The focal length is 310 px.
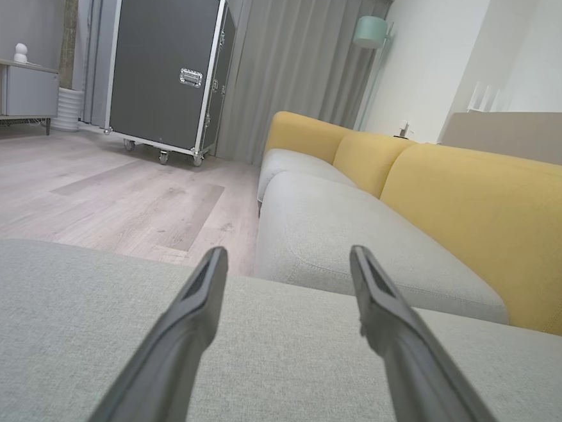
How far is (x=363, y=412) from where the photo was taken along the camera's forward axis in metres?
0.237

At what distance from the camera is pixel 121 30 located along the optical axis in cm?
226.5

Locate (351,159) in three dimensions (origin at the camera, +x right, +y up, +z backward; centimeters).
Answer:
(51.2, 37.6, -230.2)

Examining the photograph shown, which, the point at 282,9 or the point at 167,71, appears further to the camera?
the point at 282,9

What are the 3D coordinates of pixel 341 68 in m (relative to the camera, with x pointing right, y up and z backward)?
(0.656, 1.558, -3.492)

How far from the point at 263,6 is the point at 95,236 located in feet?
10.122

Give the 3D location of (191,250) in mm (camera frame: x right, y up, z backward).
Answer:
(-363, -160, -1270)

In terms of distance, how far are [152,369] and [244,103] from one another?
3692mm

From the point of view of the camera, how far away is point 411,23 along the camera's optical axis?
105.16 inches

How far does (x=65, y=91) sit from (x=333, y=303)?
3.116 metres

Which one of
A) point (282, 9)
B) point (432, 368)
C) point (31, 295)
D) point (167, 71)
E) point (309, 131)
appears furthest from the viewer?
point (282, 9)

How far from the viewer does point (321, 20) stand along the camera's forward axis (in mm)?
3351

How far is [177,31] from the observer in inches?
90.18

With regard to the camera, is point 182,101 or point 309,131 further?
point 309,131

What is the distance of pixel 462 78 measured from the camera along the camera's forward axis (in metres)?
1.748

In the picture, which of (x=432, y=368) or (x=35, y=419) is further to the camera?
(x=35, y=419)

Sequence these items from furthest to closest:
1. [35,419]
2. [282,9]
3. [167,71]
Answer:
[282,9] > [167,71] > [35,419]

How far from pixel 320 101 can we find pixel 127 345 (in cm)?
362.1

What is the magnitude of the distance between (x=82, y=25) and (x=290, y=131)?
2380 mm

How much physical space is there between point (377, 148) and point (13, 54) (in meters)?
2.749

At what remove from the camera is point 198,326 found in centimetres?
7.5

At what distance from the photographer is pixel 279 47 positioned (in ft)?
11.134

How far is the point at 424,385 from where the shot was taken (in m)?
0.058
